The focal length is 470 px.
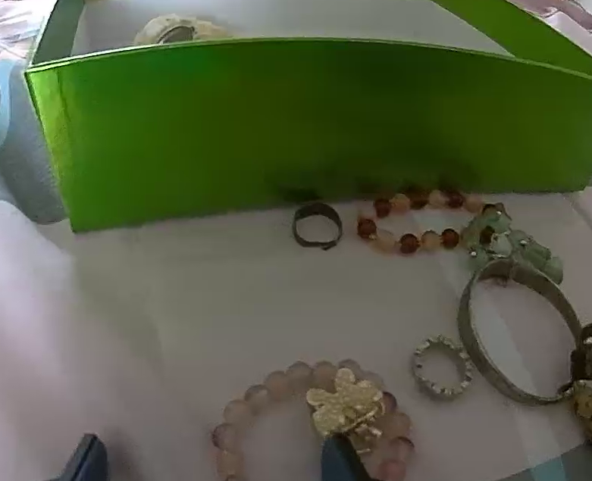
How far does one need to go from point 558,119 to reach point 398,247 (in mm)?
107

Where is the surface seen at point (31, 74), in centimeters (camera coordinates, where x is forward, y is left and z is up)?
(11.8, 7.5, 5.3)

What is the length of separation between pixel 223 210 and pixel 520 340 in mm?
126

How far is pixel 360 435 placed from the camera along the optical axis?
4.83 inches

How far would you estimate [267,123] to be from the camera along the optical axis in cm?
15.8

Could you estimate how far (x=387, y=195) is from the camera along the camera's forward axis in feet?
0.67

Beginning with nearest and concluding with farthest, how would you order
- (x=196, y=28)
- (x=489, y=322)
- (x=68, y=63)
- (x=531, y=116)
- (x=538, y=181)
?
(x=68, y=63)
(x=489, y=322)
(x=531, y=116)
(x=538, y=181)
(x=196, y=28)

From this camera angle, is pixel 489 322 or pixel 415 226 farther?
pixel 415 226

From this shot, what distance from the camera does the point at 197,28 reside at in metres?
0.25

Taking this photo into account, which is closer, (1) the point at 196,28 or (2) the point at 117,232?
(2) the point at 117,232

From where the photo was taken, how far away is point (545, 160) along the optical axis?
213mm

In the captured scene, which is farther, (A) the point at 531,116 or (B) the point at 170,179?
(A) the point at 531,116

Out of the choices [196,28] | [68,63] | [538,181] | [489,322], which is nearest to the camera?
[68,63]

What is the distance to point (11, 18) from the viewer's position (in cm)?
37.4

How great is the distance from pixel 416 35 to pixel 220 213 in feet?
0.90

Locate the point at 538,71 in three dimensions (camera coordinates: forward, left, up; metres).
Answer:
(0.169, -0.104, 0.074)

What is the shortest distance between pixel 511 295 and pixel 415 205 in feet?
0.19

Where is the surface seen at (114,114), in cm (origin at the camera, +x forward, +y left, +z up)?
(13.7, 5.5, 4.2)

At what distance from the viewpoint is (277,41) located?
13.6 cm

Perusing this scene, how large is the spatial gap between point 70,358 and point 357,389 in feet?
0.29

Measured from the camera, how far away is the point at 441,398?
140mm

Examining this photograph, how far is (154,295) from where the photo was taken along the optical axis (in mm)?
153

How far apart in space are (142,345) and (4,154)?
0.467 ft
